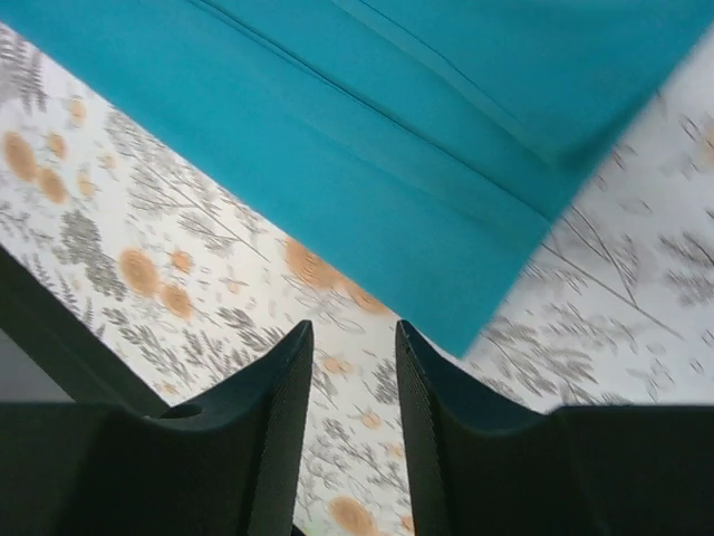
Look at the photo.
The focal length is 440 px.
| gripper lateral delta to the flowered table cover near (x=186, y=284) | Left: 128 millimetres. |
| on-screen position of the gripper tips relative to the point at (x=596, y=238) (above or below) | Below. |
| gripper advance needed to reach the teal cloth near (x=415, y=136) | 108 millimetres. |
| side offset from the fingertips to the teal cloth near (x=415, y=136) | Right: 29 millimetres. |
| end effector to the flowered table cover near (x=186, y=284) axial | 125 millimetres. |
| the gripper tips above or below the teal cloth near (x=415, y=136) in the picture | Below. |
